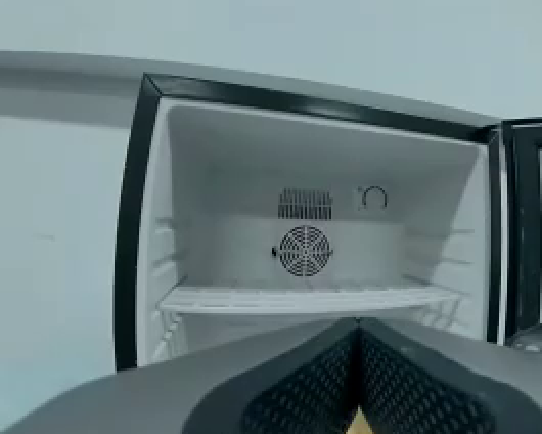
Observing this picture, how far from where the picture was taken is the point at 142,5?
2.276 ft

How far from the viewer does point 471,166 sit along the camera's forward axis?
1.129 ft

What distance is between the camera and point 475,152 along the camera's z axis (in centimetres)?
32.5

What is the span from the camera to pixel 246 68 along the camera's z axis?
710mm

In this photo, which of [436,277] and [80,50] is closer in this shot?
[436,277]

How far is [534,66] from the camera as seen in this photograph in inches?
30.09

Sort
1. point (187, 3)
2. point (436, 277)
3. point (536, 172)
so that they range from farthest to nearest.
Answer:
1. point (187, 3)
2. point (436, 277)
3. point (536, 172)

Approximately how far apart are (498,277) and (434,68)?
0.70 meters

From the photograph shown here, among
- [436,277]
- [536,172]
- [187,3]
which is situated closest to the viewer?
[536,172]

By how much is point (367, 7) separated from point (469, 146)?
648 mm

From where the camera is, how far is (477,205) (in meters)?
0.34

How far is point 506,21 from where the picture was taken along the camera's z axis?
74.9 centimetres

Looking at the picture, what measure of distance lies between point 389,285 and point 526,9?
123.1 cm

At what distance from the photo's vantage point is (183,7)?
0.70m

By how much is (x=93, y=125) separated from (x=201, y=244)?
0.47m

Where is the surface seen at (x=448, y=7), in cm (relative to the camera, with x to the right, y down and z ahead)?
(54.7, -67.7, 73.2)

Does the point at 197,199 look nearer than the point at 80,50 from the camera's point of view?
Yes

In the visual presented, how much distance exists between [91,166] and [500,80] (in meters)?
1.22

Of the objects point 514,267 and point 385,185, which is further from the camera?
point 385,185

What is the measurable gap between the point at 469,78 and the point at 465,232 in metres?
0.68

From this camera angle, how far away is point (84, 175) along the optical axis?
2.372ft

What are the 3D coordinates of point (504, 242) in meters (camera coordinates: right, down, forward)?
(0.267, 0.041, 0.296)

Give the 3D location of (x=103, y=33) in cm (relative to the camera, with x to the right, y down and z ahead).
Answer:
(-45.4, -43.8, 69.6)
